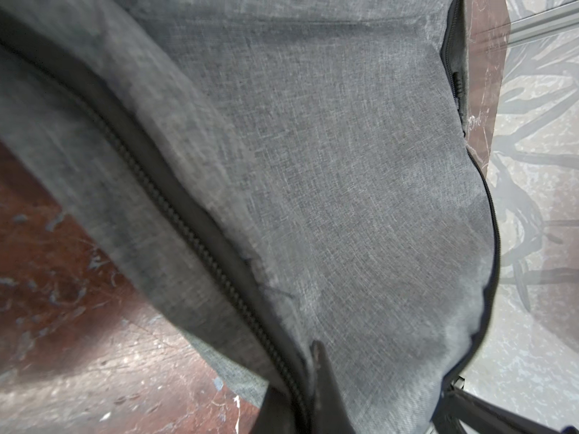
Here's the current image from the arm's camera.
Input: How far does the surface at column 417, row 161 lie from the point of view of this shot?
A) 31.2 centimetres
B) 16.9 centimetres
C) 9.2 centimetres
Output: B
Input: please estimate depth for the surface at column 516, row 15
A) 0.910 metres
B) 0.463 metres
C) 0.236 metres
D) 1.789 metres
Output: B
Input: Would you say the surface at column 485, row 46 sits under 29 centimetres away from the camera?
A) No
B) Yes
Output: A
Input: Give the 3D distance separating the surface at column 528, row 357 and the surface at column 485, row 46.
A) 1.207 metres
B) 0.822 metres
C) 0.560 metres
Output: C
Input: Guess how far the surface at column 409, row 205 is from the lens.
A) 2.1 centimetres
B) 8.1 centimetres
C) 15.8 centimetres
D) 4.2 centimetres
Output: C
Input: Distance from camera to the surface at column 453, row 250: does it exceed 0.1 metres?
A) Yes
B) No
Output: A
